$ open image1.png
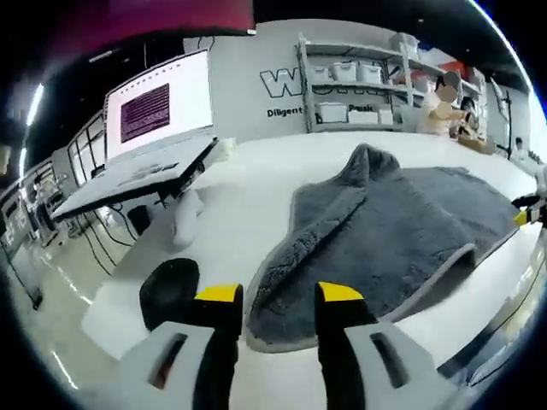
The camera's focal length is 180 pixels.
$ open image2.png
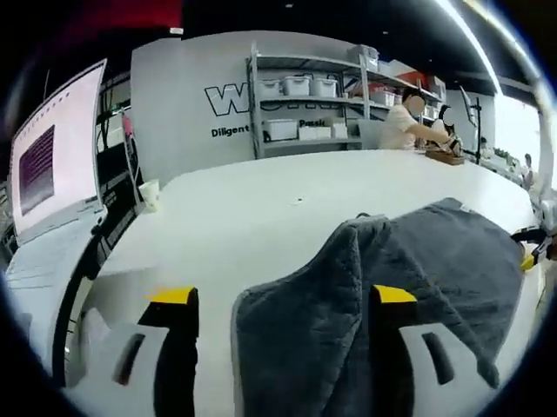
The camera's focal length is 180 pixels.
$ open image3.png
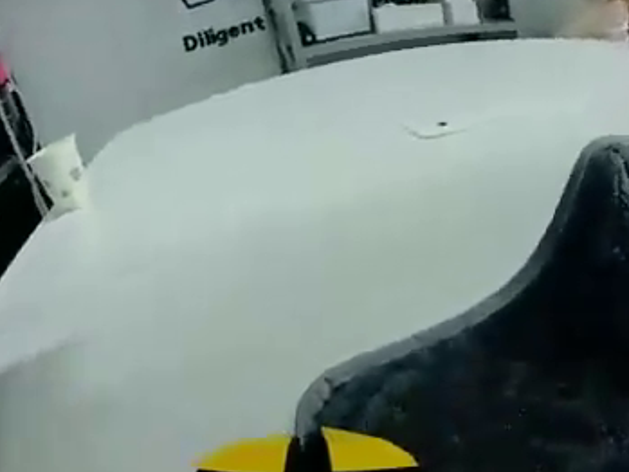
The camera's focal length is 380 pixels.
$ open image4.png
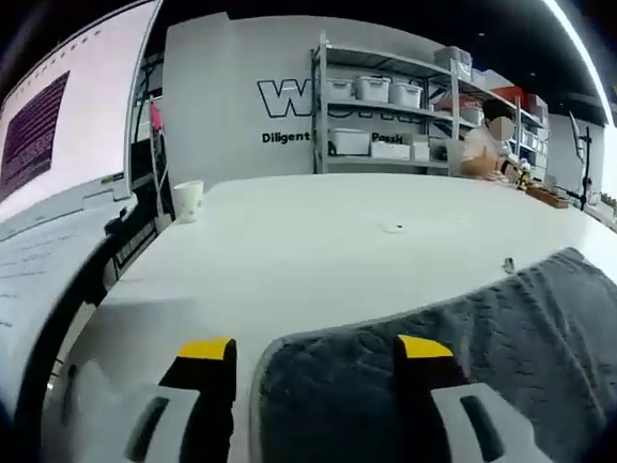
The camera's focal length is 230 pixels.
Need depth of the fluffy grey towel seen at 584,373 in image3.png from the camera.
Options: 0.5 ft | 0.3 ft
0.3 ft

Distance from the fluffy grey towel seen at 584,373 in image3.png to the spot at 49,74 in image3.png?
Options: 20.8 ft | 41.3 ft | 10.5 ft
10.5 ft

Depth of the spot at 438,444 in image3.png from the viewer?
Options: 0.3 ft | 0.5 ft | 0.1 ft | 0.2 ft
0.3 ft

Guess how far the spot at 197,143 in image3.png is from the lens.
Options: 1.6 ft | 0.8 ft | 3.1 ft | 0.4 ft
1.6 ft

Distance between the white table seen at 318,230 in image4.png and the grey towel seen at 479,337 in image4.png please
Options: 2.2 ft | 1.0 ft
1.0 ft

